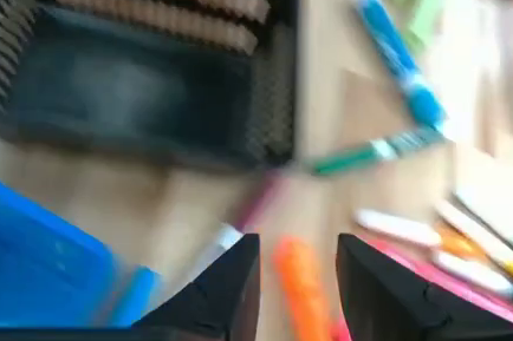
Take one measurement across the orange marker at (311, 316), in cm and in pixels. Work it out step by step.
Physical span ≈ 1.7 cm
Endpoints: (294, 321), (327, 312)
Span in the image = √((327 − 294)² + (321 − 312)²) = 34 px
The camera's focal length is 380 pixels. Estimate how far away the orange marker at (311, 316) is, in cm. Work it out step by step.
Depth = focal length × physical span / span in the image = 380 × 1.7 / 34 = 19.0 cm
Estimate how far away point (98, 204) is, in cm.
18.8
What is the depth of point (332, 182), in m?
0.236
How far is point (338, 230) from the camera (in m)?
0.226
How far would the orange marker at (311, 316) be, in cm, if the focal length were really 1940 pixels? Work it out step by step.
Depth = focal length × physical span / span in the image = 1940 × 1.7 / 34 = 97.0 cm
